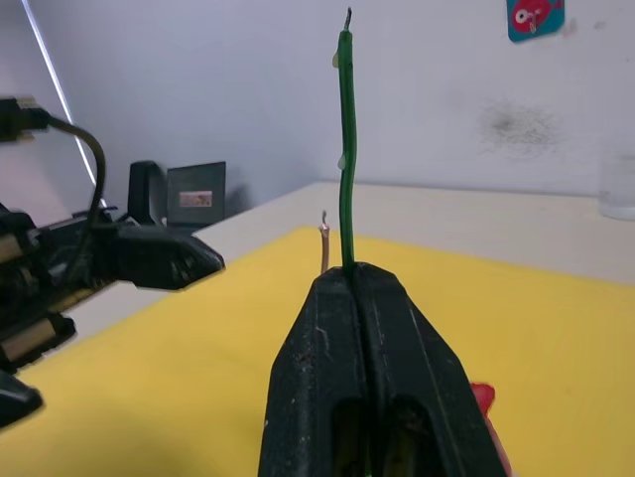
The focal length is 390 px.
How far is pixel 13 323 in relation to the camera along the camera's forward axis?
0.158 m

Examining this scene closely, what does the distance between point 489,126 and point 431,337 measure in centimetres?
66.3

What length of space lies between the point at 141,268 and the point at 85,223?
35 mm

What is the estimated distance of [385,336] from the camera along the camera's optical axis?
6.6cm

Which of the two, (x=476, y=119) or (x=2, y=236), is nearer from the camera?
(x=2, y=236)

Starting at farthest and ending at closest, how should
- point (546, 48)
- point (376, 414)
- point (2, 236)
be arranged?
1. point (546, 48)
2. point (2, 236)
3. point (376, 414)

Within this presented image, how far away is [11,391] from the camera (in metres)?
0.100

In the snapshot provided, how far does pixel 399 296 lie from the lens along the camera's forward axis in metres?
0.077

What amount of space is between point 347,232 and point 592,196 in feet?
2.009

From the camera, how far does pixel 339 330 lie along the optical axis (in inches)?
2.67

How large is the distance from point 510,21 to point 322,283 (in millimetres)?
653

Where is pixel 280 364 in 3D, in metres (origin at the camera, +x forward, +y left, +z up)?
(0.066, 0.006, -0.022)

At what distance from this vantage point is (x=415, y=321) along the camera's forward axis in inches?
2.78

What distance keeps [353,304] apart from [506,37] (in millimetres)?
656

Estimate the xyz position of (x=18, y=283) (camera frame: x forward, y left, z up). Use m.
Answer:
(0.160, 0.126, -0.019)

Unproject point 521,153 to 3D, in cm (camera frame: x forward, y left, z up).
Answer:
(61.8, -32.7, 13.5)

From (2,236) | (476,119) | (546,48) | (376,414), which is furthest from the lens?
(476,119)

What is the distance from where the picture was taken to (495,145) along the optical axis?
2.110 feet

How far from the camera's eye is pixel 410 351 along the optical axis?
64mm

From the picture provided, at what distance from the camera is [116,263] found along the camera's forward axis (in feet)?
0.588

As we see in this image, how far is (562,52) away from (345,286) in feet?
2.046

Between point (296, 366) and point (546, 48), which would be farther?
point (546, 48)

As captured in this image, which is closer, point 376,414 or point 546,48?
point 376,414
